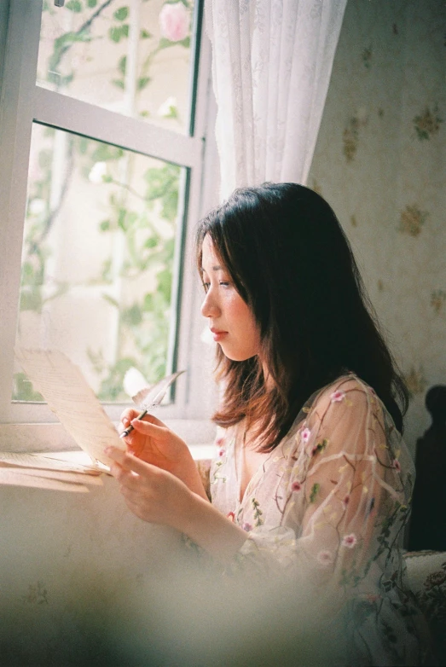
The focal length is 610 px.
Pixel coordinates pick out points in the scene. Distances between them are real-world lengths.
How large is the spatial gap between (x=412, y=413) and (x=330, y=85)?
1.06 m

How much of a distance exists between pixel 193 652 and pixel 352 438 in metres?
0.44

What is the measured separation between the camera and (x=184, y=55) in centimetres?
158

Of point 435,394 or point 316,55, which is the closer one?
point 316,55

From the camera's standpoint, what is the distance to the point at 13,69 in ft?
3.98

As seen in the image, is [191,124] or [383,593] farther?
[191,124]

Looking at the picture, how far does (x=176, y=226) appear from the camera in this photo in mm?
1610

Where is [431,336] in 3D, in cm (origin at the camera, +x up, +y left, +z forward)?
(-1, -71, 210)

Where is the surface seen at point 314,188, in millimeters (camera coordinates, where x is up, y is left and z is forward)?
(408, -256, 1715)

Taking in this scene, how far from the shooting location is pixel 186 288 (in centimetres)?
159

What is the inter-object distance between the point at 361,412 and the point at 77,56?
1.00m

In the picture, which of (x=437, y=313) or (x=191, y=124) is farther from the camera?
(x=437, y=313)

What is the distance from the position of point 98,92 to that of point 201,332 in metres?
0.60

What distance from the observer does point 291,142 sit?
1.48m

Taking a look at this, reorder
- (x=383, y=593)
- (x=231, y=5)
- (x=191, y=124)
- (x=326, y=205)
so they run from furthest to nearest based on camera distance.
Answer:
(x=191, y=124)
(x=231, y=5)
(x=326, y=205)
(x=383, y=593)

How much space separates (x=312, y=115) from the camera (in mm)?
1536

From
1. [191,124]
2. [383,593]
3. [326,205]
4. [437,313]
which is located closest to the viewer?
[383,593]

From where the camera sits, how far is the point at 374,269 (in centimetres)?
194

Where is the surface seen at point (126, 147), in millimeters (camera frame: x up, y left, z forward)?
(440, 228, 1444)

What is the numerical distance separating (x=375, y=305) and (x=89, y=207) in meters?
0.98

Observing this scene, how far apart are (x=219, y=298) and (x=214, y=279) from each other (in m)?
0.03

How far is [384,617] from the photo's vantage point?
88 cm

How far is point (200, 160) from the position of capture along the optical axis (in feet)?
5.29
